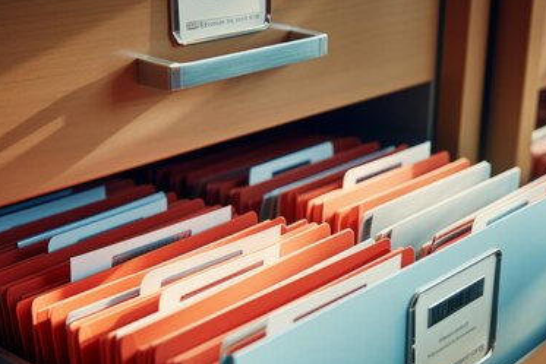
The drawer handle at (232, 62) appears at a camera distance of 915 mm.
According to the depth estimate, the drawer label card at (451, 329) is 908 mm from the camera.
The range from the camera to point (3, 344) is 898 mm.
